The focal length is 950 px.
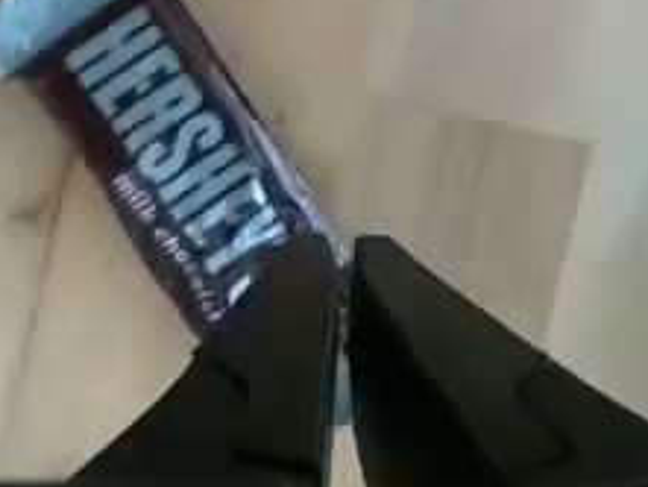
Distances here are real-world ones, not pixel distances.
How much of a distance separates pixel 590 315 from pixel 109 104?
0.094m

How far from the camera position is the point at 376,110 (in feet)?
0.530

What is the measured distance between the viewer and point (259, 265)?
15.6 centimetres

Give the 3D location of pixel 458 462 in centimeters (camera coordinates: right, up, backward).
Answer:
(0.9, -1.5, -6.8)

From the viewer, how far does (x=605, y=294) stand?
17.7 centimetres

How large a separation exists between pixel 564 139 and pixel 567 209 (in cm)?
1.3

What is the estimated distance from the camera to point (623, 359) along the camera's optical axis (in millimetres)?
181

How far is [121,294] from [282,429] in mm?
100

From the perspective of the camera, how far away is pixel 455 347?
0.080 meters

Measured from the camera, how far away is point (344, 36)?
15.7 centimetres

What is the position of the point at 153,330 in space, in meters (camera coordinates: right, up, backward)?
(-0.029, -0.014, -0.164)

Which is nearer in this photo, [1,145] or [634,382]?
[1,145]

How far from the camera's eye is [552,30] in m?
0.164

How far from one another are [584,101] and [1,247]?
0.336 ft

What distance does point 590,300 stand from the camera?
0.177 metres

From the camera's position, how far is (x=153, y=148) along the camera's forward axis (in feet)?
0.486

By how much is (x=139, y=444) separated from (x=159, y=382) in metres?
0.103

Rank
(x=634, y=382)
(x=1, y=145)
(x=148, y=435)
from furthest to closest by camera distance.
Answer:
(x=634, y=382) > (x=1, y=145) > (x=148, y=435)

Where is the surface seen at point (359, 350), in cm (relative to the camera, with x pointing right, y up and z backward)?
(0.3, -1.0, -9.4)

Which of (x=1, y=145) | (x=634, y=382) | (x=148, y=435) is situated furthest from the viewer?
(x=634, y=382)

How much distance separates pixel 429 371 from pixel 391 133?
9.2 centimetres

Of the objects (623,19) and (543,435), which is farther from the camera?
(623,19)
